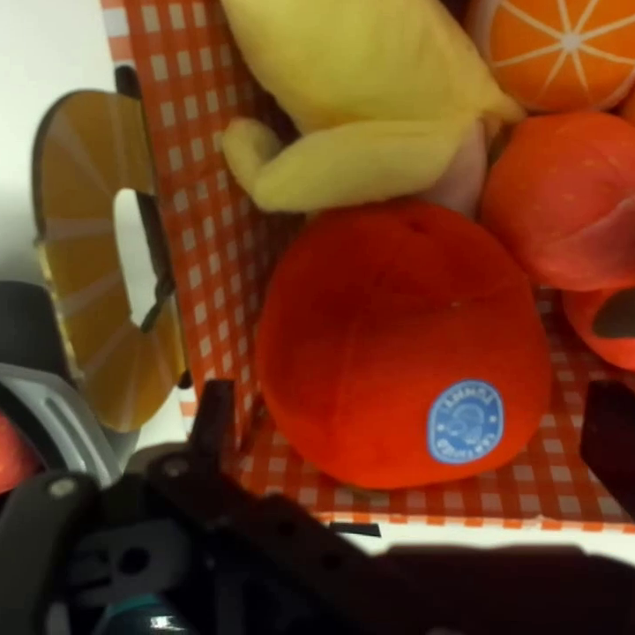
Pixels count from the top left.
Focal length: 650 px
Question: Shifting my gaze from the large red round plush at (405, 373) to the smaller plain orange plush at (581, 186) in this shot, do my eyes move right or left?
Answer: Right

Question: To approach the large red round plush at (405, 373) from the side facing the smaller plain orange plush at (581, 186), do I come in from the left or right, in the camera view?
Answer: Right

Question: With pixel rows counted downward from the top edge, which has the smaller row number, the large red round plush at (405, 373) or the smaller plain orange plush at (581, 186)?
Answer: The smaller plain orange plush

